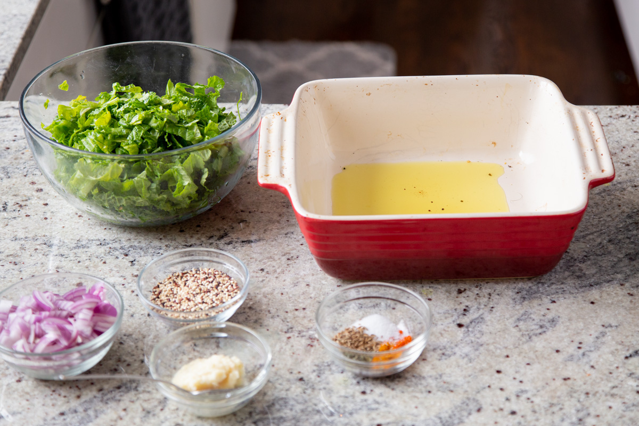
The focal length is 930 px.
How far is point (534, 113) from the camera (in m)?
0.83
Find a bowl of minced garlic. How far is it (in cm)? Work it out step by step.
Position in the image: (211, 367)
Edge pixels: (149, 368), (270, 363)
Span in the image = √((270 − 149)² + (368 − 363)²) = 121 px
True span ≈ 8.6 cm
Distance from the camera = focal length × true span / span in the image = 930 × 8.6 / 121 = 66.1 cm
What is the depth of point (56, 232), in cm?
79.2
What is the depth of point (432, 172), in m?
0.84
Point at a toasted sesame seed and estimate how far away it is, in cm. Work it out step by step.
Position in the image: (194, 290)
Edge pixels: (150, 295), (237, 285)
Span in the image = √((237 − 150)² + (295 − 285)²) = 88 px
True span ≈ 6.8 cm
Distance from the camera = focal length × true span / span in the image = 930 × 6.8 / 88 = 71.9 cm
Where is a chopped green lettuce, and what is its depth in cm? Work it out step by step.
Position in the image: (147, 135)
Edge pixels: (57, 154), (237, 145)
Span in the image = √((237 − 57)² + (154 − 145)²) = 180 px
True span ≈ 14.7 cm
Distance from the camera = focal length × true span / span in the image = 930 × 14.7 / 180 = 76.0 cm
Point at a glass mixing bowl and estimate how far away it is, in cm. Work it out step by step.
Position in the image: (144, 172)
Edge pixels: (25, 133), (256, 133)
Span in the image = 256 − 25 = 231 px
True span ≈ 19.3 cm
Distance from the camera = focal length × true span / span in the image = 930 × 19.3 / 231 = 77.7 cm
